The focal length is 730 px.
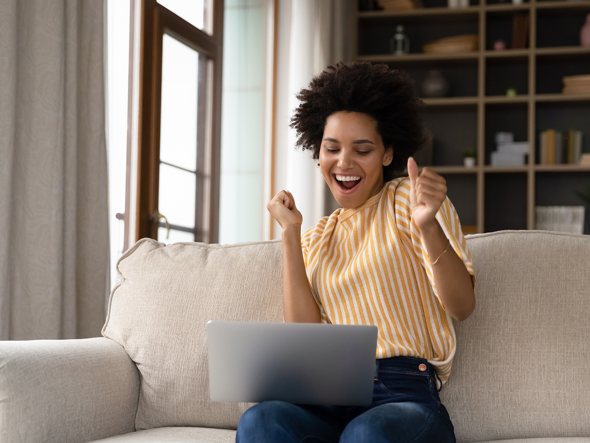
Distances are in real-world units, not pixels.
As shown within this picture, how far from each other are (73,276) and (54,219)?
0.71 ft

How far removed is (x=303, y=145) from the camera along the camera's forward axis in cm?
182

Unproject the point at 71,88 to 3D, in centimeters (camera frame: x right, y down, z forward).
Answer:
(-73, -44, 237)

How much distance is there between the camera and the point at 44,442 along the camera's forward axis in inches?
55.4

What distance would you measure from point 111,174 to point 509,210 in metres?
2.77

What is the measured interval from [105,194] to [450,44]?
8.99ft

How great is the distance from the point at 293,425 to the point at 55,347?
586 mm

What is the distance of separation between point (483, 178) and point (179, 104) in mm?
2045

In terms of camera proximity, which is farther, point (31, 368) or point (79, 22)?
point (79, 22)

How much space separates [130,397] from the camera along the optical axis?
1.69 meters

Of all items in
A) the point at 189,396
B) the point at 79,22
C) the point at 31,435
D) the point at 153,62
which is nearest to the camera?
the point at 31,435

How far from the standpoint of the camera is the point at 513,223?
15.2 feet

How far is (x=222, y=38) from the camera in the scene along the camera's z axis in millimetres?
3601

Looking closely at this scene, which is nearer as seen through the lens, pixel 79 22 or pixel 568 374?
pixel 568 374

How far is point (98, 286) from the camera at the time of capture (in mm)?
2475

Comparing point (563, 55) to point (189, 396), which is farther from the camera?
point (563, 55)

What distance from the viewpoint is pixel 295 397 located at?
4.27ft

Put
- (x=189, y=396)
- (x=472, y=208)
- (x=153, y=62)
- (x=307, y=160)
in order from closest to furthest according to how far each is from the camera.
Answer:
(x=189, y=396), (x=153, y=62), (x=307, y=160), (x=472, y=208)

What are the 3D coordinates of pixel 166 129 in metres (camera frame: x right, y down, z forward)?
(-0.56, -0.40, 3.13)

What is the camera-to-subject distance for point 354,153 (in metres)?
1.64

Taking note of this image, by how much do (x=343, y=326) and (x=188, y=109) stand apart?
2.31 meters

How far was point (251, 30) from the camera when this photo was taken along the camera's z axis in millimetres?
3863

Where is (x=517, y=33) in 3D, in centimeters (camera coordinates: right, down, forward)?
(133, -113, 443)
